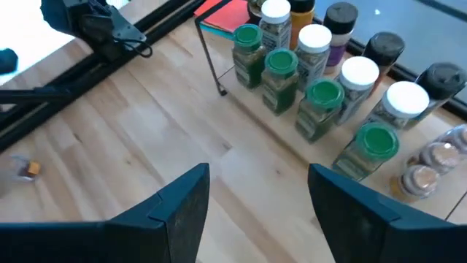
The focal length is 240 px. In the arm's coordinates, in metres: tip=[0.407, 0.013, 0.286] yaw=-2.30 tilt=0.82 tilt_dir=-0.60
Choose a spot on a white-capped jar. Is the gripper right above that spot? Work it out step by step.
White-capped jar: at (274, 22)
Where the gripper would land: (269, 224)
Gap right in the picture: about 0.023 m
Gap up in the picture: about 0.261 m
Picture right, in the arm's axes = (cos(yaw), sin(yaw)) = (cos(-2.30), sin(-2.30)) = (-0.666, -0.746)
Picture up, in the arm's axes = (-sin(yaw), cos(yaw)) = (0.746, -0.666)
Move = gap right * picture right + gap up * picture up = 0.023 * (-0.666, -0.746) + 0.261 * (0.746, -0.666) = (0.179, -0.191) m
Target = tip + move = (0.407, 0.013) + (0.179, -0.191) = (0.586, -0.178) m
Distance to move = sqrt(0.179^2 + (-0.191)^2) = 0.262 m
Lined up (within 0.02 m)? 0.262 >= 0.02, so no
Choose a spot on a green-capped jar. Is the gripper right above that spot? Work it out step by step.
Green-capped jar: at (372, 148)
Where the gripper would land: (269, 224)
Gap right in the picture: about 0.116 m
Gap up in the picture: about 0.065 m
Picture right, in the arm's axes = (cos(yaw), sin(yaw)) = (cos(-2.30), sin(-2.30)) = (-0.666, -0.746)
Picture up, in the arm's axes = (-sin(yaw), cos(yaw)) = (0.746, -0.666)
Move = gap right * picture right + gap up * picture up = 0.116 * (-0.666, -0.746) + 0.065 * (0.746, -0.666) = (-0.029, -0.130) m
Target = tip + move = (0.407, 0.013) + (-0.029, -0.130) = (0.378, -0.117) m
Distance to move = sqrt((-0.029)^2 + (-0.130)^2) = 0.133 m
Lined up (within 0.02 m)? 0.133 >= 0.02, so no
